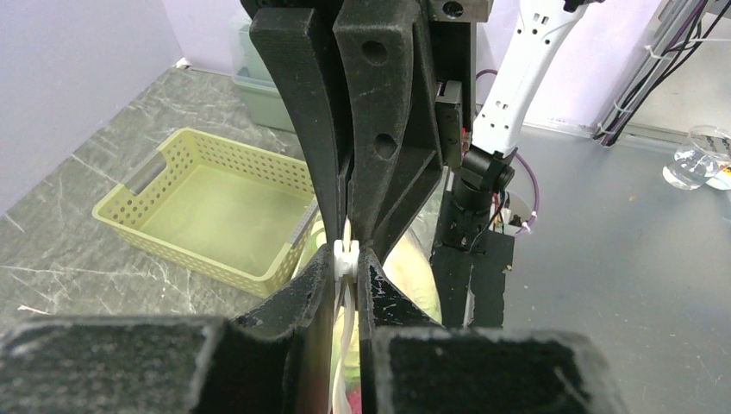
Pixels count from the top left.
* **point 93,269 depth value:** 22.1 inches
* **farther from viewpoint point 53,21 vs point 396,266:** point 53,21
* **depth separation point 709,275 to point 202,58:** 14.3 inches
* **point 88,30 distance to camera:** 27.5 inches
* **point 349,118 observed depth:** 5.4 inches
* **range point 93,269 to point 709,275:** 37.5 inches
